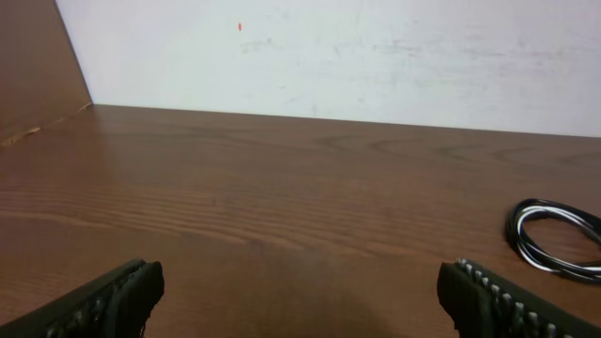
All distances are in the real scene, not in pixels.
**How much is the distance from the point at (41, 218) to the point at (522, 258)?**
53.9 cm

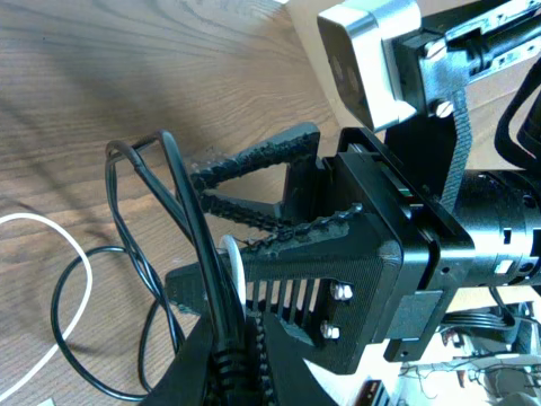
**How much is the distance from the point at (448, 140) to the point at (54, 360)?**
29.8 cm

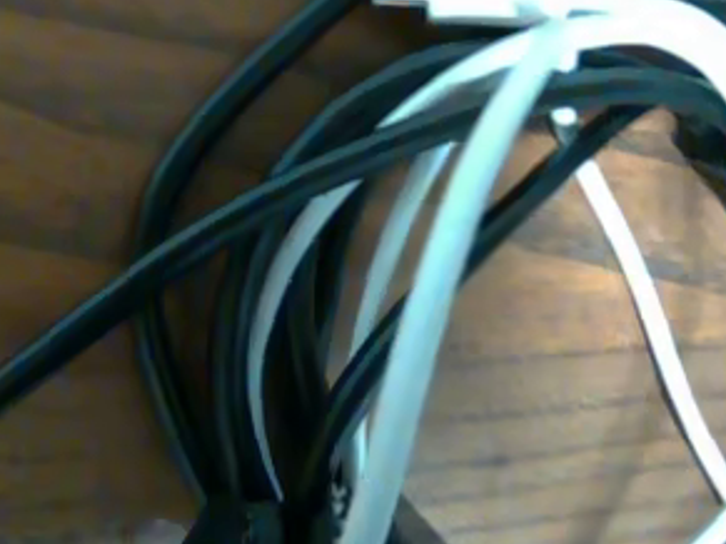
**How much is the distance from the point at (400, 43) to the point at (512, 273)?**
3.6 cm

